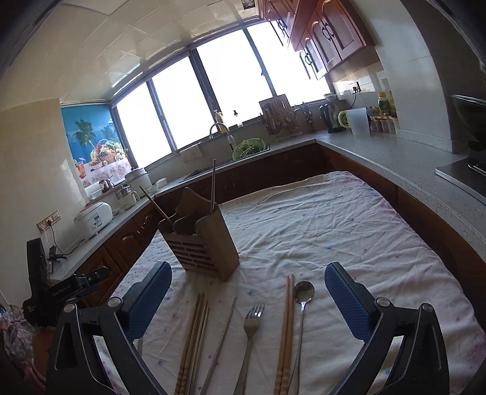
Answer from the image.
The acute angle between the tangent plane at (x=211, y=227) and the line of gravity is 1 degree.
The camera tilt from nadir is 71 degrees.
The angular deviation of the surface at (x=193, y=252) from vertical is 0 degrees.
